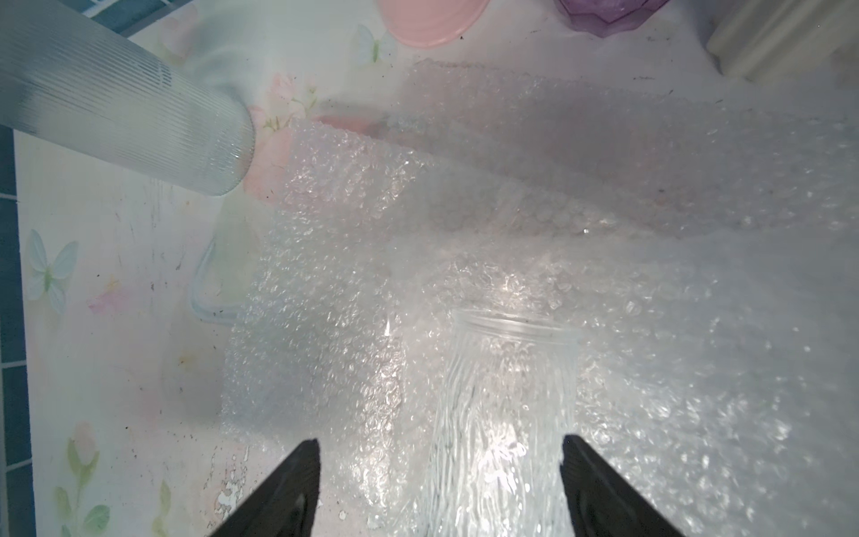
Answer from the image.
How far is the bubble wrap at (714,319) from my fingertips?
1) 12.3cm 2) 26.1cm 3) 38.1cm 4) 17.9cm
4)

